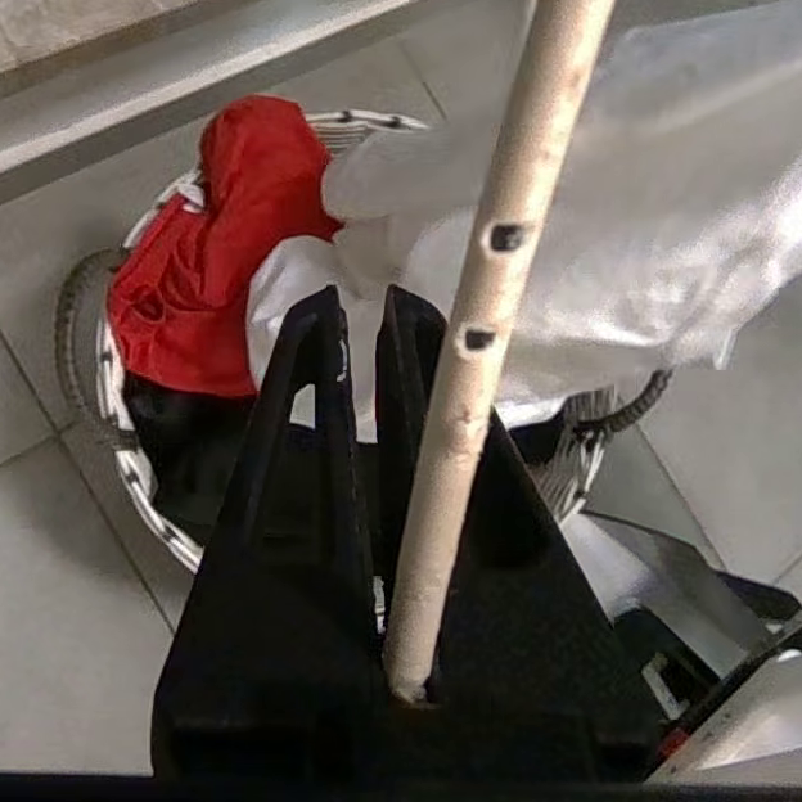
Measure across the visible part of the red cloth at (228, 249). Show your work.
True size ≈ 20.2 cm
Opposite edges: (160, 383), (300, 110)
Apparent size = sqrt((300 - 160)^2 + (383 - 110)^2) = 307 px
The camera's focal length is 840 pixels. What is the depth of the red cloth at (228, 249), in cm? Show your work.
Distance = focal length * true size / apparent size = 840 * 20.2 / 307 = 55.3 cm
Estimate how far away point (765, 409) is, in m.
1.10
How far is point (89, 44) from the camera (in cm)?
64.9
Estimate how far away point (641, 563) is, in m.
0.71
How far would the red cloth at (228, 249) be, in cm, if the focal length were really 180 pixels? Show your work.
Distance = focal length * true size / apparent size = 180 * 20.2 / 307 = 11.8 cm
